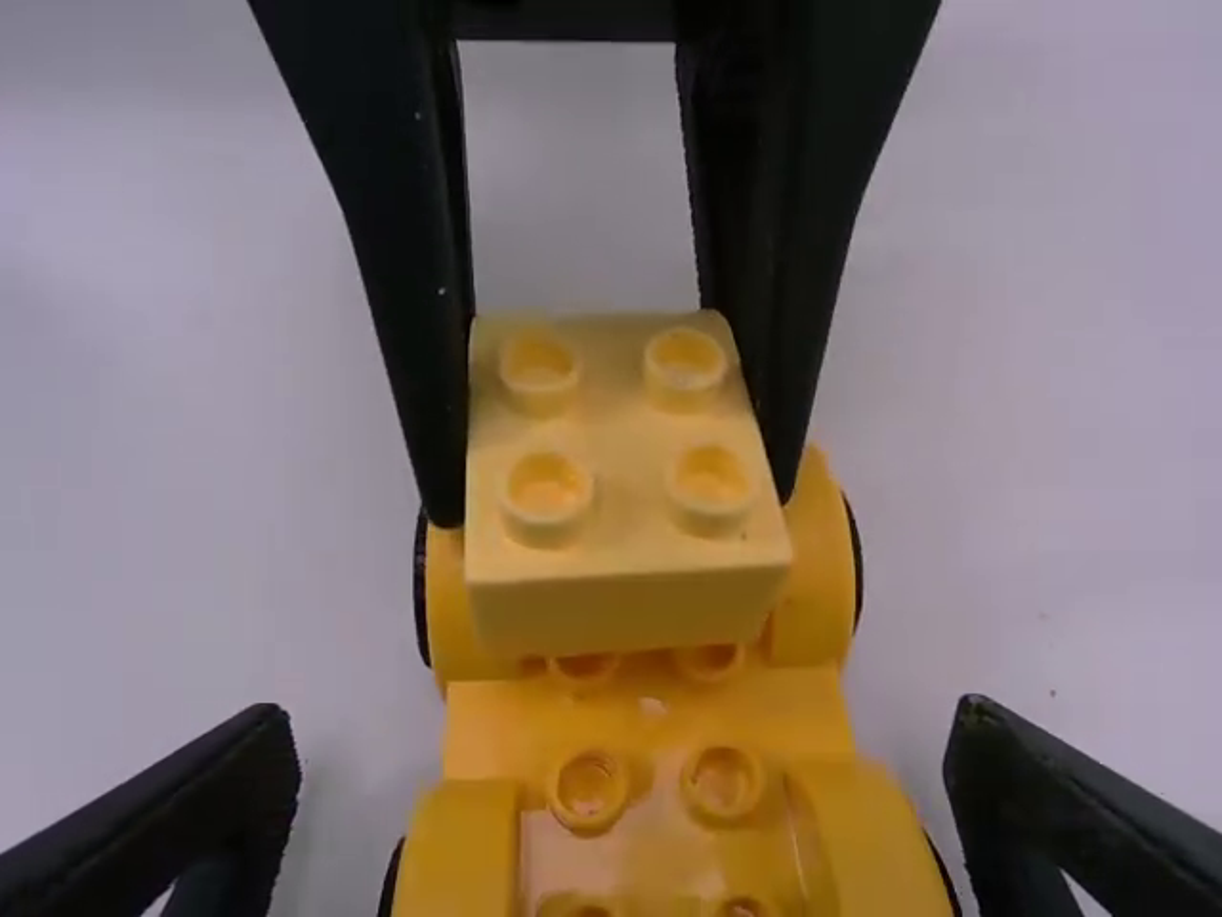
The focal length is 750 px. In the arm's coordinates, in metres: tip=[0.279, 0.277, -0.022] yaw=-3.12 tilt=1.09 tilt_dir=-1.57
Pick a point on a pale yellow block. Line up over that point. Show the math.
Pale yellow block: at (629, 449)
Going straight down, the gripper lands at: (618, 742)
Gap right in the picture ≈ 0.000 m
Gap up in the picture ≈ 0.021 m
Picture right, in the arm's axes = (cos(yaw), sin(yaw)) = (cos(-3.12), sin(-3.12)) = (-1.000, -0.022)
Picture up, in the arm's axes = (-sin(yaw), cos(yaw)) = (0.022, -1.000)
Move = gap right × picture right + gap up × picture up = 0.000 × (-1.000, -0.022) + 0.021 × (0.022, -1.000) = (0.000, -0.021) m
New position = tip + move = (0.279, 0.277) + (0.000, -0.021) = (0.279, 0.256) m
Distance to move = √(0.000² + (-0.021)²) = 0.021 m
Lined up to begin with (within 0.02 m)? 0.021 ≥ 0.02, so no
